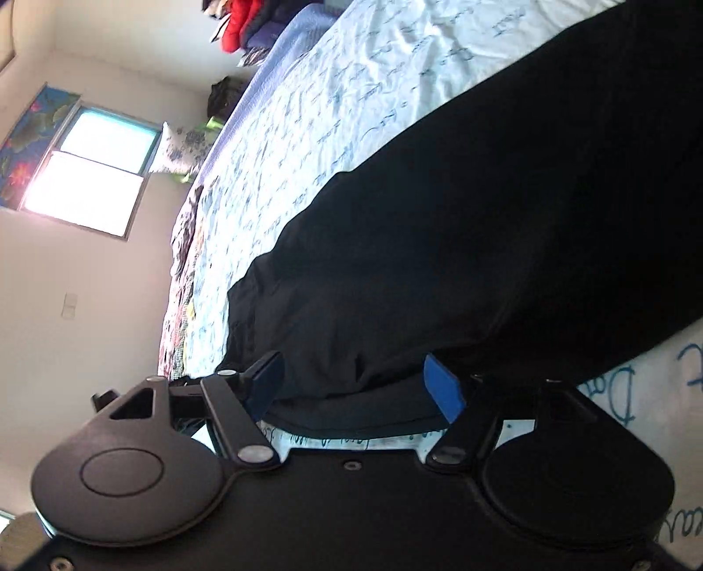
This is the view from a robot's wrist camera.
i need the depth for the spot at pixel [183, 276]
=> 119.2 cm
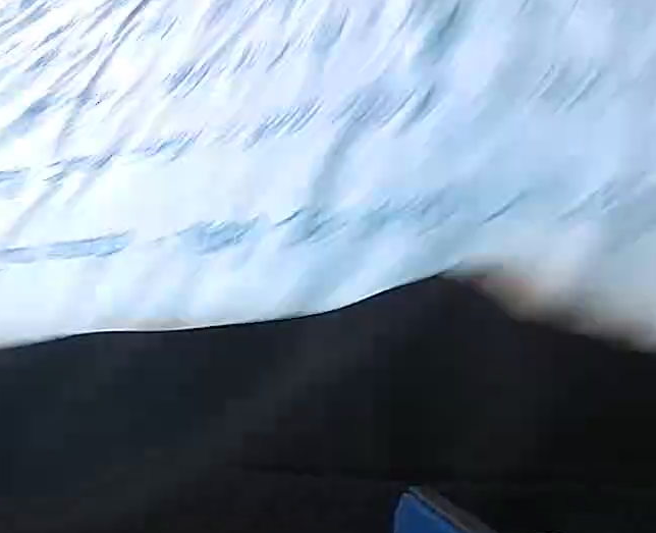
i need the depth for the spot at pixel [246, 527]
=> 19.9 cm
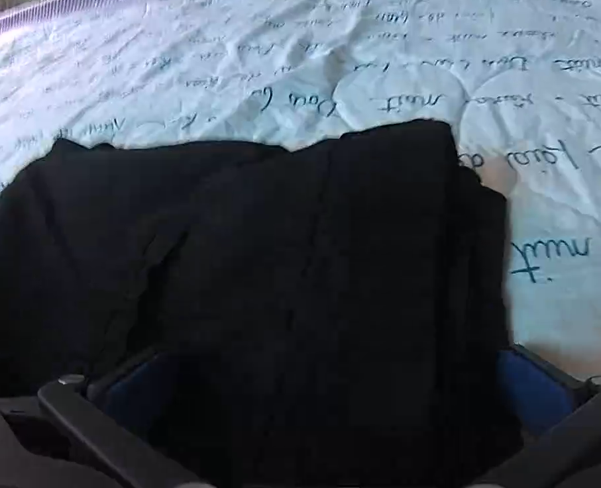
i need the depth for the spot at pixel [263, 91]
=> 33.7 cm
